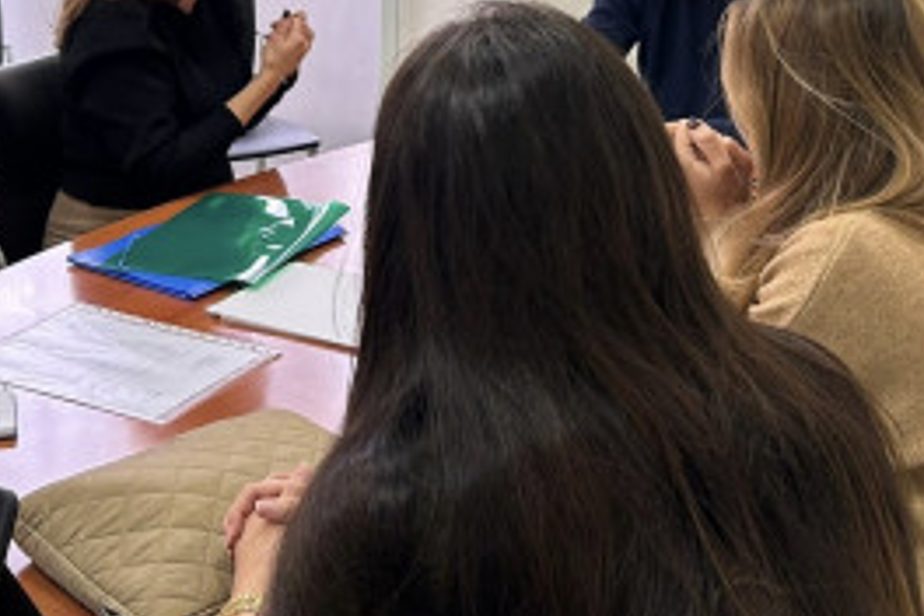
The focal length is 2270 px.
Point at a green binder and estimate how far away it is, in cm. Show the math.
Position in the image: (232, 239)
Opposite edges: (113, 264), (348, 211)
Apparent span = √((348 − 113)² + (264 − 211)²) = 241 px
True span ≈ 32.7 cm
Depth = focal length × true span / apparent span = 2270 × 32.7 / 241 = 308.0 cm
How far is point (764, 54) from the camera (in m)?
2.29
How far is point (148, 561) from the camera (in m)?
2.09
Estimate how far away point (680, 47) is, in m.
3.96
